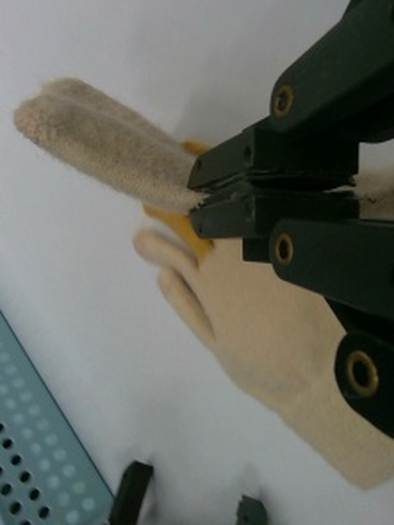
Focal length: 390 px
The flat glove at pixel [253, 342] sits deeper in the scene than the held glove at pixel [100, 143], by 8.1 cm.
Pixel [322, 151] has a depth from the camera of 7.8 cm.
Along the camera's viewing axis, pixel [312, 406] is 20.9 cm out.
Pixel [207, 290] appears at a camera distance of 22.9 cm.
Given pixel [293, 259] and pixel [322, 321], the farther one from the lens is pixel [322, 321].
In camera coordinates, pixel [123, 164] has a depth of 13.6 cm.
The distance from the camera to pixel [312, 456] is 22.5 cm.
